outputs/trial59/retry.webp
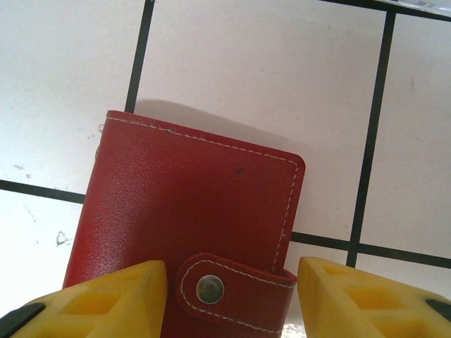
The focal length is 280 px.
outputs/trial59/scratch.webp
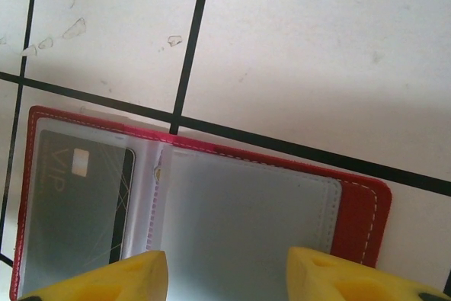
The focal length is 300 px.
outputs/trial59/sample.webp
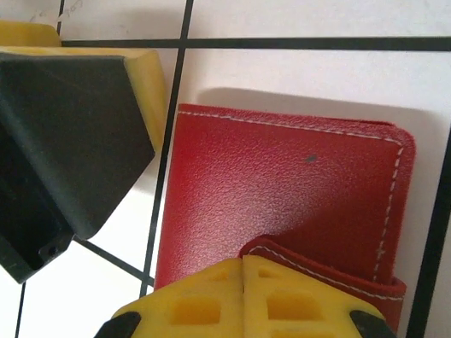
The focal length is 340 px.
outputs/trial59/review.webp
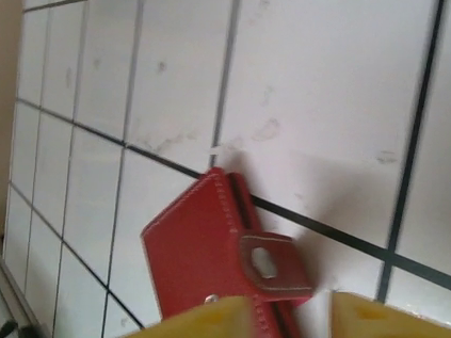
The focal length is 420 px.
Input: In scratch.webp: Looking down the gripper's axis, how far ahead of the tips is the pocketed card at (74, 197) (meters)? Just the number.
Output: 0.039
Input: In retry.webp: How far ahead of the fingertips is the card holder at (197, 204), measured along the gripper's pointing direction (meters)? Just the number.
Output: 0.010
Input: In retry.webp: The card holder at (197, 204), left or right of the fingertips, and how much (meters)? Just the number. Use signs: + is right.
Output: -0.011
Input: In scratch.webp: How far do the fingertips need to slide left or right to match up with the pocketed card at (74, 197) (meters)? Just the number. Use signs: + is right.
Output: -0.064
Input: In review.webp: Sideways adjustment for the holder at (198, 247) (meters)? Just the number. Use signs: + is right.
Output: -0.035
